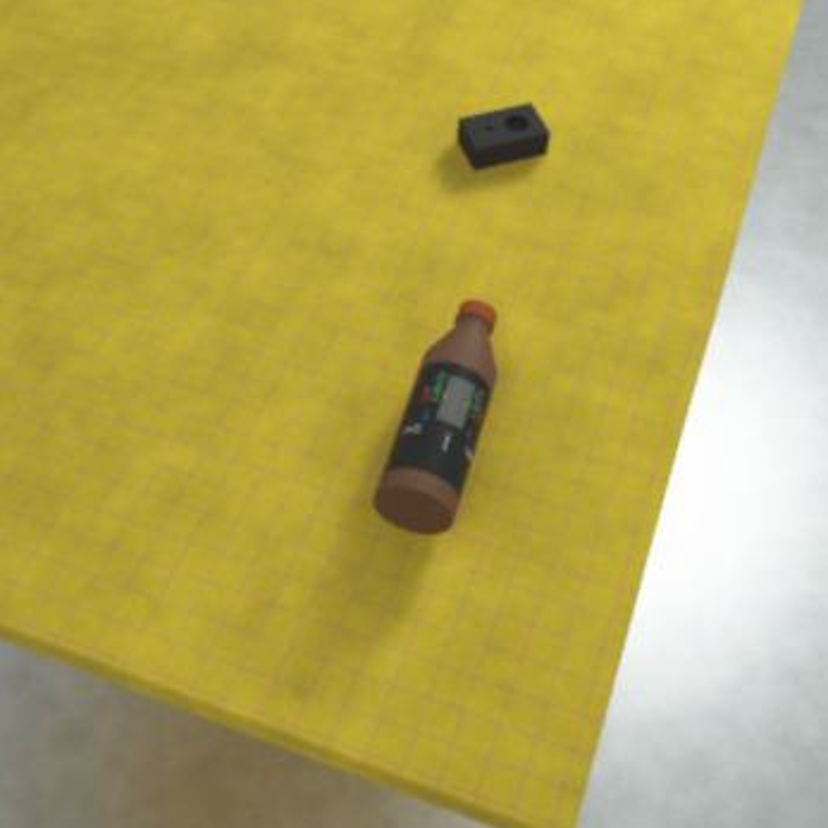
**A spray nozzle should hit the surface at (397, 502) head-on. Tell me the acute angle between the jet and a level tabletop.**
0°.

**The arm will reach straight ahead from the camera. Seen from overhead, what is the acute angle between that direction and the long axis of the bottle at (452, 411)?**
12°.

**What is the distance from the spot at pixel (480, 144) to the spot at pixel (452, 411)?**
31cm.

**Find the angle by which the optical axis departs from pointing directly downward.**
36°.

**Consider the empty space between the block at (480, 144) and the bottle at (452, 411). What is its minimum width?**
18cm.

